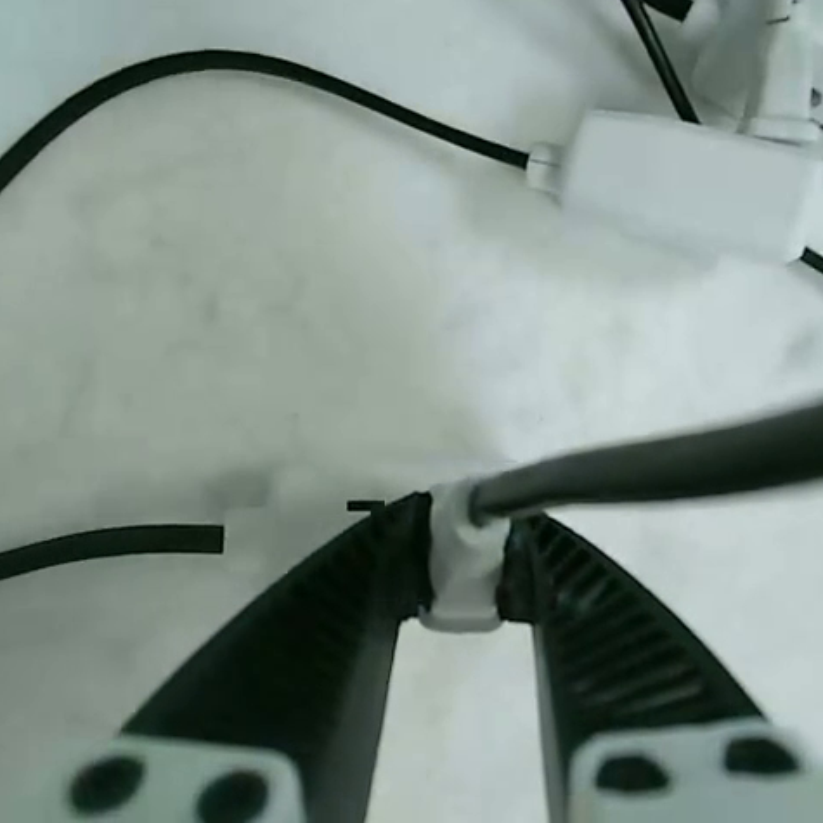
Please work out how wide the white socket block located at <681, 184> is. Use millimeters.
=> Looks like 23 millimeters.
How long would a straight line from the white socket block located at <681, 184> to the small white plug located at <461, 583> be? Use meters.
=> Roughly 0.085 meters.
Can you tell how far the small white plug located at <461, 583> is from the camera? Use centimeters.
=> The depth is 12.4 centimeters.
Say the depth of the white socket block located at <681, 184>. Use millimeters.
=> Depth: 149 millimeters.
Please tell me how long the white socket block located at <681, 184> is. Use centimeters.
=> around 4.7 centimeters
